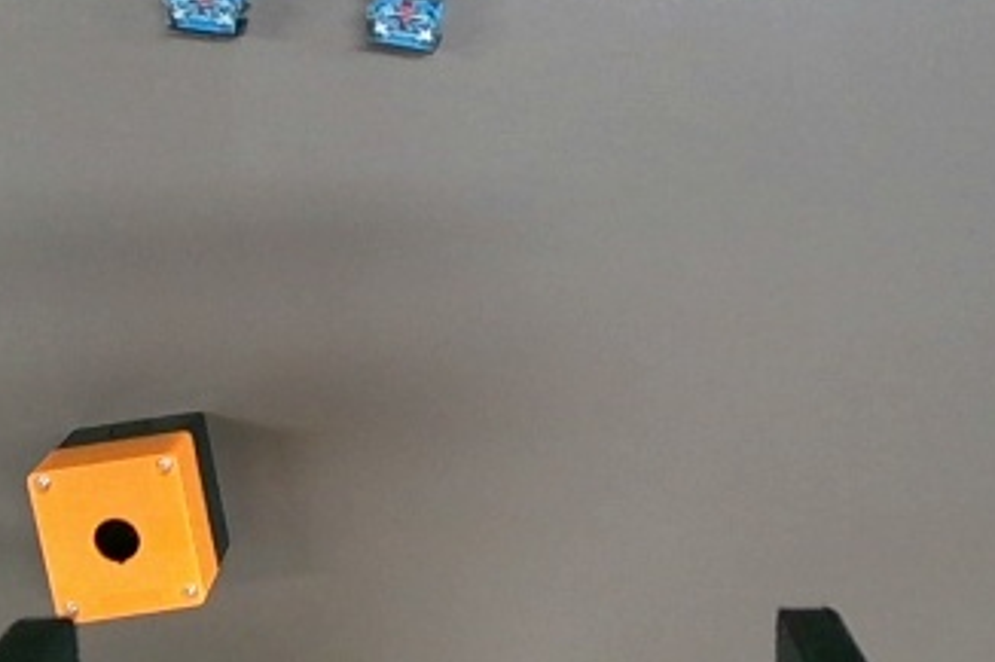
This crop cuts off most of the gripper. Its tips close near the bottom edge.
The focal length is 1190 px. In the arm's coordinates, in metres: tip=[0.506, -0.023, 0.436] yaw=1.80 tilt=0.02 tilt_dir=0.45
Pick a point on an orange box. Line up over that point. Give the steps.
Orange box: pixel (129, 520)
Where the gripper would land: (474, 205)
Gap right in the image ≈ -0.168 m
Gap up in the image ≈ -0.142 m
Image right, in the arm's axes = (cos(yaw), sin(yaw)) = (cos(1.80), sin(1.80)) = (-0.227, 0.974)
Image up, in the arm's axes = (-sin(yaw), cos(yaw)) = (-0.974, -0.227)
Move = gap right · image right + gap up · image up = -0.168 · (-0.227, 0.974) + (-0.142) · (-0.974, -0.227) = (0.176, -0.131) m
Goal = tip + move = (0.506, -0.023) + (0.176, -0.131) = (0.682, -0.154) m
Length of the move = √(0.176² + (-0.131)²) = 0.219 m
Lined up before moving (within 0.02 m)? 0.219 ≥ 0.02, so no
